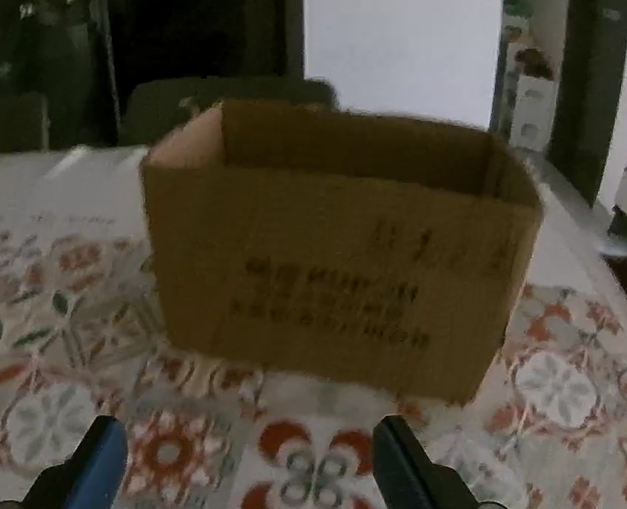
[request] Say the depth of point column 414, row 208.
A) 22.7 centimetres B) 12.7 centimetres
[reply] A)
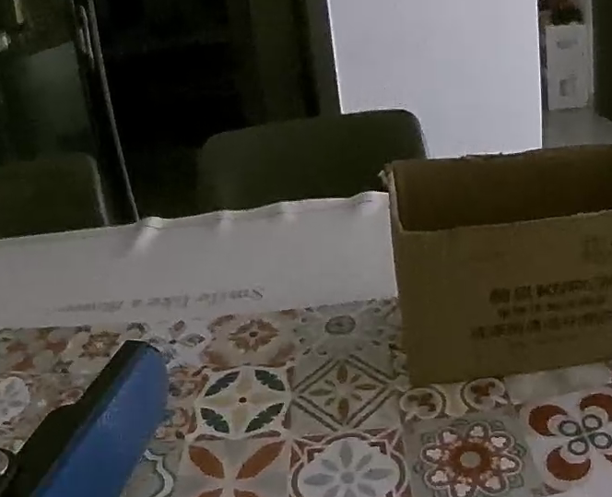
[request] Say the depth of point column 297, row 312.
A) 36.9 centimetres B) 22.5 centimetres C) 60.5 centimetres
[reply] C)
